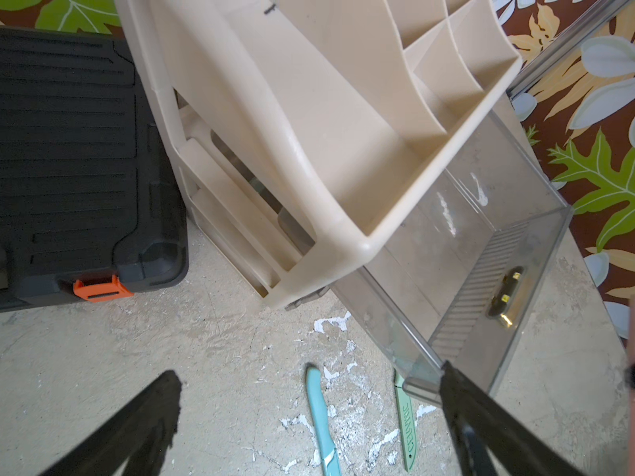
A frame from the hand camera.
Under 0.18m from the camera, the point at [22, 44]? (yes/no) No
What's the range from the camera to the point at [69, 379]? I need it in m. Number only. 0.260
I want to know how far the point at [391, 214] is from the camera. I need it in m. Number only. 0.114
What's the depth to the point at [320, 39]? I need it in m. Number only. 0.158
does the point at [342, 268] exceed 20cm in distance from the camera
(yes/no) No
